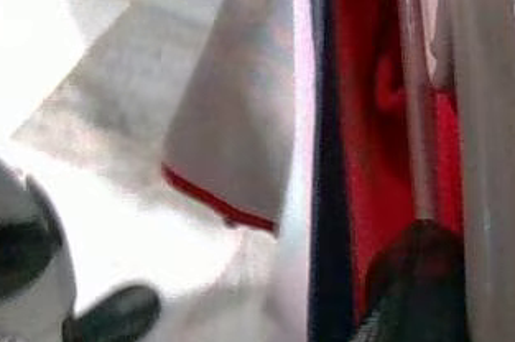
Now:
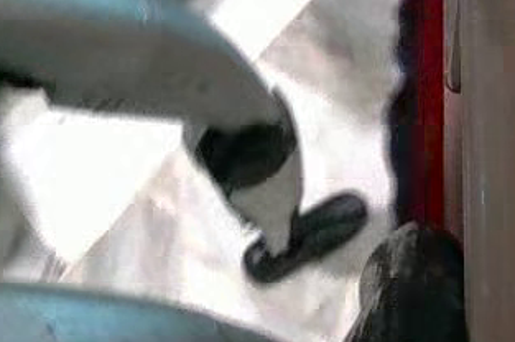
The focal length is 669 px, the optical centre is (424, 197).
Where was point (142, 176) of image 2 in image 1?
out of view
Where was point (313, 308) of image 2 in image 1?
out of view
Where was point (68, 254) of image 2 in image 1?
out of view
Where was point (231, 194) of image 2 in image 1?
out of view
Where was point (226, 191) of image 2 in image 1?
out of view
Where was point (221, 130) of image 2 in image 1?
out of view
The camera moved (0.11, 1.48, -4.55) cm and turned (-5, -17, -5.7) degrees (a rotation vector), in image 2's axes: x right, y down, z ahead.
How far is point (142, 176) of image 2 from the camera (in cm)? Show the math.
Match in image 1: out of view, so can't triangulate
Depth ~ 101.0 cm
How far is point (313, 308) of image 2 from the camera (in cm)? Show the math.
Match in image 1: out of view, so can't triangulate
Depth ~ 90.3 cm
